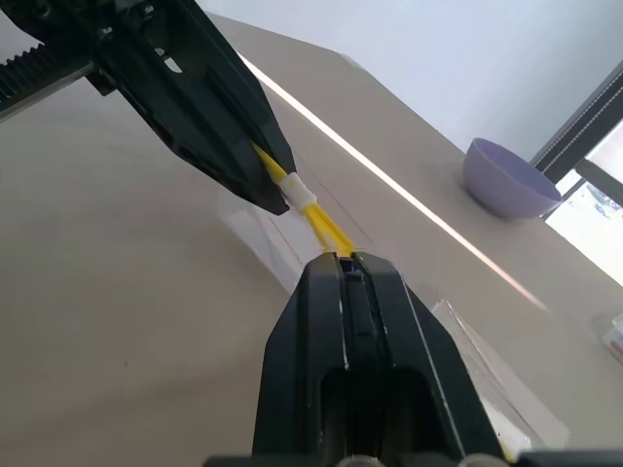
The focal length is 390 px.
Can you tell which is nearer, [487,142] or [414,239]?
[414,239]

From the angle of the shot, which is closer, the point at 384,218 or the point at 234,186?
the point at 234,186

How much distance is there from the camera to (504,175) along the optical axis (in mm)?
432

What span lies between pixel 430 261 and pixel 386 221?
0.051m

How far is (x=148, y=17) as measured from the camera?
0.122 meters

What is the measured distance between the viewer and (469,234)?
398mm

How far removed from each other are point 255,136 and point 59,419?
0.117m

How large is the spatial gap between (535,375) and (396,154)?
11.69 inches

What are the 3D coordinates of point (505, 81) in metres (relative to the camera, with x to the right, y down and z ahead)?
(0.413, -0.318, 0.787)

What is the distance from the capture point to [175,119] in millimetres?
122

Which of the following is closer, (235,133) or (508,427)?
(235,133)

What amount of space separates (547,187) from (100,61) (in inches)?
20.93

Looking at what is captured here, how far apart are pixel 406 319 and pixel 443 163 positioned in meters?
0.519

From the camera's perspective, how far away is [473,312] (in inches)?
11.50

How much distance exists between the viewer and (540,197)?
1.385ft

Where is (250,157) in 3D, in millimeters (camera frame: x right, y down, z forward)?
(-19, -25, 125)

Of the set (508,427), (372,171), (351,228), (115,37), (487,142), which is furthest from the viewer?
(487,142)

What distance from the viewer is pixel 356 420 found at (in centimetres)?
6.2

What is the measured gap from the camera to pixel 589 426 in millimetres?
253

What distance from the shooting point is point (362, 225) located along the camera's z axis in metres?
0.316

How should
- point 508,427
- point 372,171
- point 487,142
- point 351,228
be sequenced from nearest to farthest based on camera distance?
point 508,427, point 351,228, point 372,171, point 487,142

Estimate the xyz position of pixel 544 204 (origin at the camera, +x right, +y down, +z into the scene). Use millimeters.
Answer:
(269, -33, 429)

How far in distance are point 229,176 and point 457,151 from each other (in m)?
0.609
